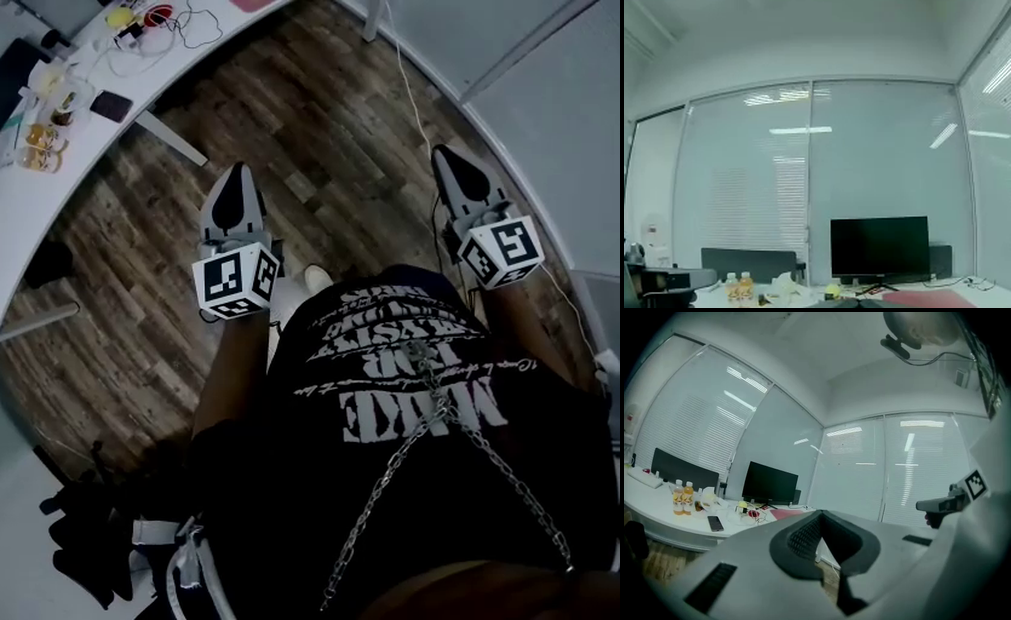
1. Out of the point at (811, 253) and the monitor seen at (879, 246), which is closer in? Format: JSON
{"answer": "monitor seen at (879, 246)"}
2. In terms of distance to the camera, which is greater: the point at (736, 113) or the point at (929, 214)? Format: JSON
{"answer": "point at (736, 113)"}
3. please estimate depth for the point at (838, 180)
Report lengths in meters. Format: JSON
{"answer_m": 1.42}
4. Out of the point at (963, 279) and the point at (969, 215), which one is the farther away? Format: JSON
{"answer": "point at (969, 215)"}
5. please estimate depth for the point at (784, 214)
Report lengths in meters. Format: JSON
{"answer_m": 1.40}
